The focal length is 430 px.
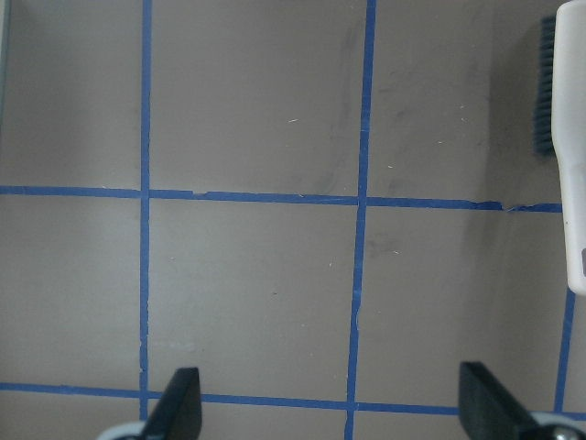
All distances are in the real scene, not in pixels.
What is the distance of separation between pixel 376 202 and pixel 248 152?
0.499 feet

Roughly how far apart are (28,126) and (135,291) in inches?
8.73

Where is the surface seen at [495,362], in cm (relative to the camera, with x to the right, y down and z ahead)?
(22.9, 16.0, 48.3)

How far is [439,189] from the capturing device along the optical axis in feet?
1.530

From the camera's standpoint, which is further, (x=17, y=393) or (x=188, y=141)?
(x=17, y=393)

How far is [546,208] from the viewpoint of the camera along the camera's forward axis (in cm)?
46.3

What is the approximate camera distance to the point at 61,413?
512 mm

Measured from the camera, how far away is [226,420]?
0.504 m

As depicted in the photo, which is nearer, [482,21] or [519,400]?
[482,21]

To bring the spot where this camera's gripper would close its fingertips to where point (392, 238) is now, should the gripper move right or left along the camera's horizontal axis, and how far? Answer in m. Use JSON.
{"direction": "right", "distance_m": 0.097}

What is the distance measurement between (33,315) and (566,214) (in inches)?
23.13

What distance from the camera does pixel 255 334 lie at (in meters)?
0.492

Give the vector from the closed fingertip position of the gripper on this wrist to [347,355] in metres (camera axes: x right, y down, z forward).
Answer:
(0.049, 0.096, 0.329)

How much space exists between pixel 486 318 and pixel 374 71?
30.1cm

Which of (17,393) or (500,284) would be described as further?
(17,393)

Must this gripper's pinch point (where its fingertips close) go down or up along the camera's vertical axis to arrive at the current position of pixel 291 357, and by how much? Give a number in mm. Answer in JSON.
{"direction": "down", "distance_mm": 99}

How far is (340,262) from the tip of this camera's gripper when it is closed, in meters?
0.321

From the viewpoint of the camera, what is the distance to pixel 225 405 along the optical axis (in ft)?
1.647

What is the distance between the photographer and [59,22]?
46.7cm

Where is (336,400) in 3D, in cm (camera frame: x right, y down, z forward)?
(4.9, 20.8, 49.5)

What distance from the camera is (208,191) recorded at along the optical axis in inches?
18.82

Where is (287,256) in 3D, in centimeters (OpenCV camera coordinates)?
(-0.8, 3.9, 48.1)

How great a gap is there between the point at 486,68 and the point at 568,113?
9.5cm

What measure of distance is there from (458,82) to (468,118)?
0.130 ft

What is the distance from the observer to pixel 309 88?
1.517 feet
